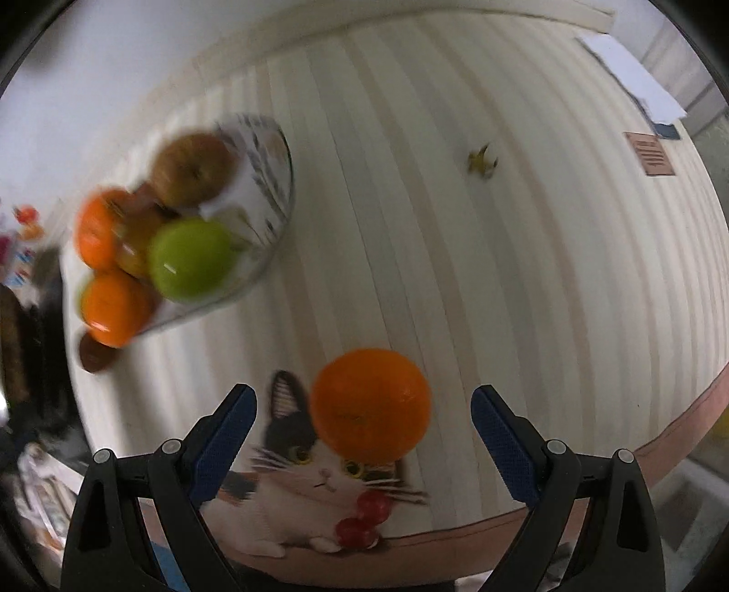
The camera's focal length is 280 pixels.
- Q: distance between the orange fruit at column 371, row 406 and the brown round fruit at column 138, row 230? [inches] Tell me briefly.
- roughly 7.7 inches
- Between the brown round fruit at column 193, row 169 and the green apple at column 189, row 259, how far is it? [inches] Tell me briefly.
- roughly 2.6 inches
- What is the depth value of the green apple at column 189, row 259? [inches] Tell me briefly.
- About 5.7 inches.
